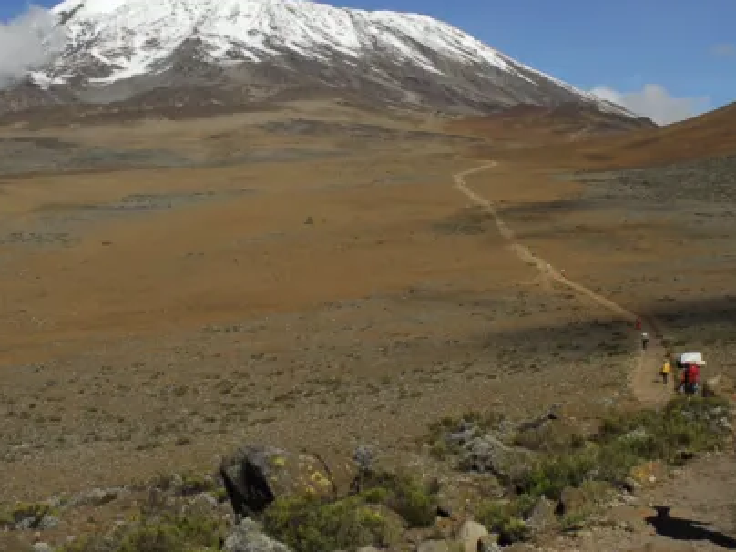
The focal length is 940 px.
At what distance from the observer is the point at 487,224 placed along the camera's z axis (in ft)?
155

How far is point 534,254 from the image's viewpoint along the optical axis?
1524 inches

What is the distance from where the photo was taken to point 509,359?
2181 cm

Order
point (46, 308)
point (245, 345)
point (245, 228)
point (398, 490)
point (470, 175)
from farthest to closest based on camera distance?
point (470, 175), point (245, 228), point (46, 308), point (245, 345), point (398, 490)

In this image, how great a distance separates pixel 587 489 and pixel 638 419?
4323 mm

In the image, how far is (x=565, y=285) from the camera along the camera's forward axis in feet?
105

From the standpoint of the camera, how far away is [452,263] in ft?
124

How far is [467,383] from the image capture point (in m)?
19.6

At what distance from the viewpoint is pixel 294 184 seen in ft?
235

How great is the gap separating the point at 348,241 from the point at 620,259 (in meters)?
13.2

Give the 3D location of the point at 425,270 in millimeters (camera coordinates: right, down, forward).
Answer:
(2255, -228, 36588)

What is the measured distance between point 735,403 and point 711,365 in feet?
16.3

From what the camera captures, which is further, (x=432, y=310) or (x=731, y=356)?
(x=432, y=310)

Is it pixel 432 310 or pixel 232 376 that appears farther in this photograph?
pixel 432 310

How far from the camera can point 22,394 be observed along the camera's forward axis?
2172cm

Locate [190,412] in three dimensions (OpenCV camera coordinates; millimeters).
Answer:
(-3453, 2655, 18977)

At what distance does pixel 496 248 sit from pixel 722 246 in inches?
367

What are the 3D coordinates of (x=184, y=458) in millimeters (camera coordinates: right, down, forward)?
(-2877, 2867, 15397)

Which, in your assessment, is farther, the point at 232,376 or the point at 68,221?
the point at 68,221

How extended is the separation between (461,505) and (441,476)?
5.21 feet

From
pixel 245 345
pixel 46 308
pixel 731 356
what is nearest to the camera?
pixel 731 356

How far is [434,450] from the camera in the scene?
13270mm

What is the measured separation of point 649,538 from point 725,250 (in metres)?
31.0
